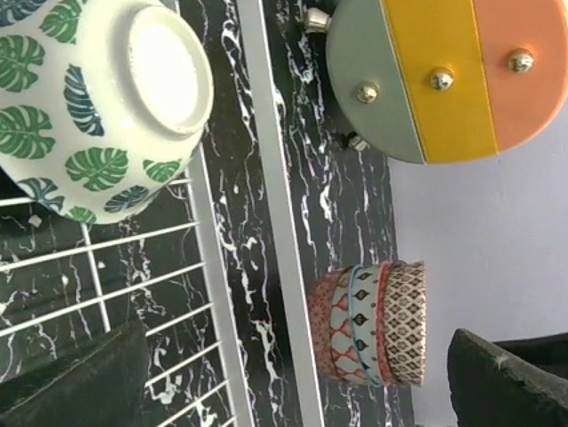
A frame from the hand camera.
- fingertip-to-leaf-patterned bowl at pixel (87,79) distance: 13 cm
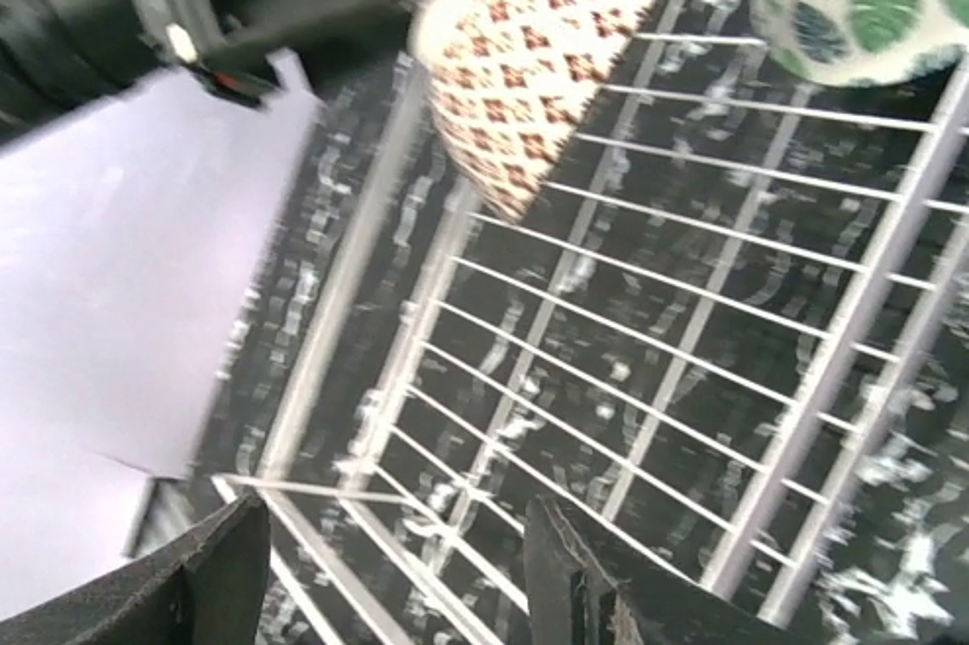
- fingertip-to-green-leaf patterned bowl at pixel (850,12) distance: 24 cm
